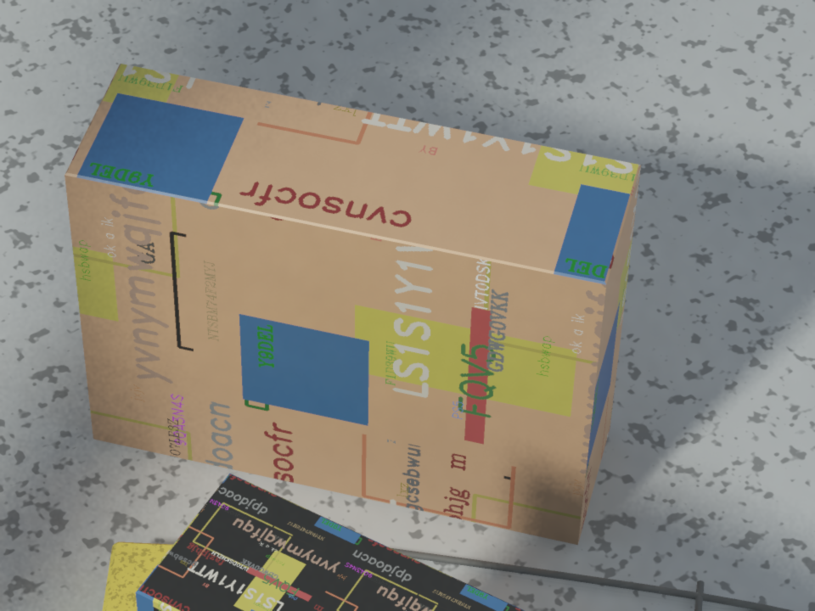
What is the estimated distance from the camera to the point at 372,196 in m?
1.040

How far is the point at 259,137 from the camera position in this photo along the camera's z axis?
1061mm

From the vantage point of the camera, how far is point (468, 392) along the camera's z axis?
1079 mm

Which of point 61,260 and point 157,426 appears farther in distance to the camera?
point 61,260

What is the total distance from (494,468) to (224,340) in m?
0.125

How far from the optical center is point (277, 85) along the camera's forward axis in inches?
52.15

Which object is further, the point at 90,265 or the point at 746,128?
the point at 746,128

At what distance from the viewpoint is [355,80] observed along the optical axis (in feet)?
4.357

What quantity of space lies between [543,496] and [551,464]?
0.022m

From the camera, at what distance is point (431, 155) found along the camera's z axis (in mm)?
1056

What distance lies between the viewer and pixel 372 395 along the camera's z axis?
109.6 cm

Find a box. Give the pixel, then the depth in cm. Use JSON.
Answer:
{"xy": [351, 299], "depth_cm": 105.6}

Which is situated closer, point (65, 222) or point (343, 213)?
point (343, 213)

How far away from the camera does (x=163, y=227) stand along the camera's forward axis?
3.456ft

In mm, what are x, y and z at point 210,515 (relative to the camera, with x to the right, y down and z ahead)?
(-66, 70, 883)

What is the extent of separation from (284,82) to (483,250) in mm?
330

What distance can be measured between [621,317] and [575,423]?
0.064 m

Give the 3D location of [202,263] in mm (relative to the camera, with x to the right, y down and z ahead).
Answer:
(-82, -17, 1063)
